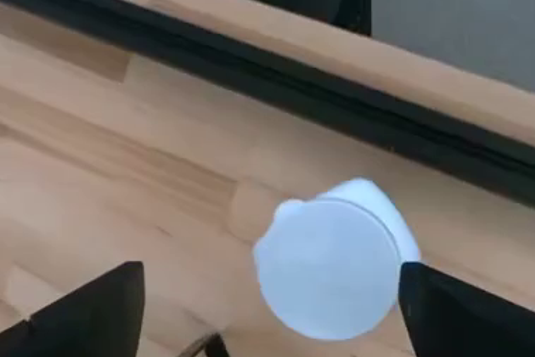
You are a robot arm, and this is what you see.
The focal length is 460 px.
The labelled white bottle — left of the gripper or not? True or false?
false
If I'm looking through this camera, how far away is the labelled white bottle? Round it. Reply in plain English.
Maybe 12 centimetres.
